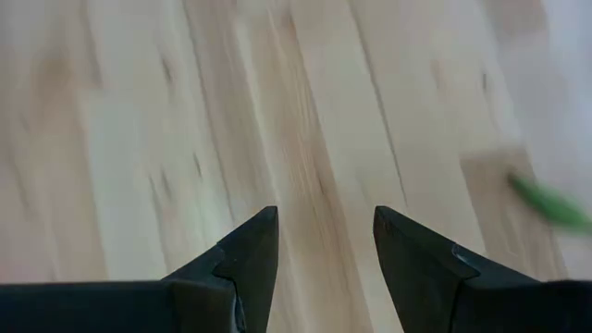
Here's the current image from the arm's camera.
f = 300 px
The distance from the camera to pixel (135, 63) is 230 mm.
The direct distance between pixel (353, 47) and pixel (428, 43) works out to 54 mm.
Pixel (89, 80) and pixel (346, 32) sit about 202 mm from each other.
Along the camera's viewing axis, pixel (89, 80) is 231 mm out.
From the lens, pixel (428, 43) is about 217 mm away.
